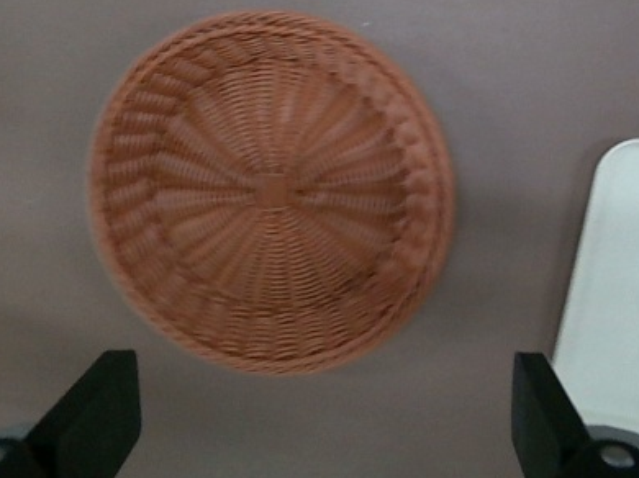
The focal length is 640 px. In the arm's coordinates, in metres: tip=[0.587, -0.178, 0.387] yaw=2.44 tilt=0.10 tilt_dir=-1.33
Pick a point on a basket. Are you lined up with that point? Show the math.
Basket: at (272, 175)
Going straight down, the gripper lands at: (395, 170)
Offset right in the image ≈ -0.103 m
Offset up in the image ≈ -0.005 m
Image right, in the arm's axes = (cos(yaw), sin(yaw)) = (cos(2.44), sin(2.44)) = (-0.764, 0.645)
Image up, in the arm's axes = (-sin(yaw), cos(yaw)) = (-0.645, -0.764)
Move = offset right × image right + offset up × image up = -0.103 × (-0.764, 0.645) + (-0.005) × (-0.645, -0.764) = (0.082, -0.063) m
Goal = tip + move = (0.587, -0.178) + (0.082, -0.063) = (0.669, -0.241) m
Distance to move = √(0.082² + (-0.063)²) = 0.103 m
Lined up (within 0.02 m)? 0.103 ≥ 0.02, so no
